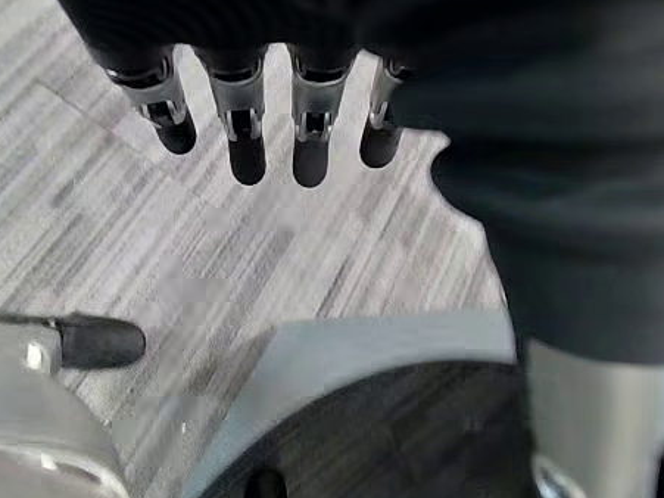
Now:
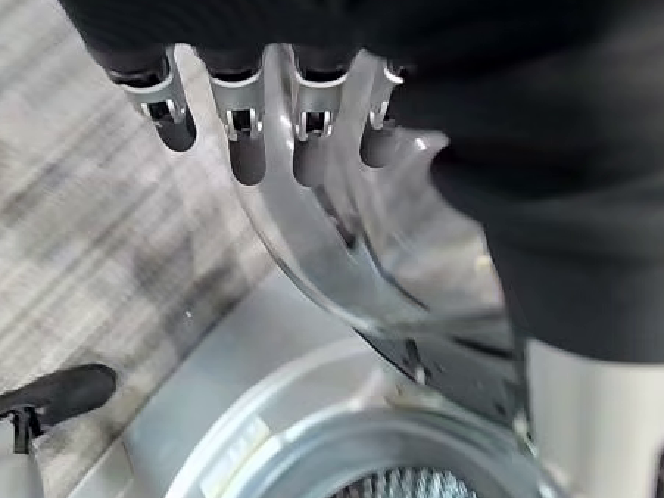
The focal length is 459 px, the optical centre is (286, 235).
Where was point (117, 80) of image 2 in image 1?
on the gripper
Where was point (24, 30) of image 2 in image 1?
out of view
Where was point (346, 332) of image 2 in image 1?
hidden
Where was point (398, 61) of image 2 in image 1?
on the gripper
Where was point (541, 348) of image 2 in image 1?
on the gripper
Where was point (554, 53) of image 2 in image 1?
on the gripper
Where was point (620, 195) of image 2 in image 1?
on the gripper
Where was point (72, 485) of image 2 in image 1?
out of view
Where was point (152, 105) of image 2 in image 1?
on the gripper
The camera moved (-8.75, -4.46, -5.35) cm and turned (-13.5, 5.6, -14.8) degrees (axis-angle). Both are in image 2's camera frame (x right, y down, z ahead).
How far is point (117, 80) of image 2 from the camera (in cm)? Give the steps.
Same point in image 1: it moves with the camera, so can't triangulate
Estimated depth ≈ 11.7 cm
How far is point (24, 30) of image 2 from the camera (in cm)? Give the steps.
Same point in image 1: out of view, so can't triangulate
Estimated depth ≈ 49.8 cm
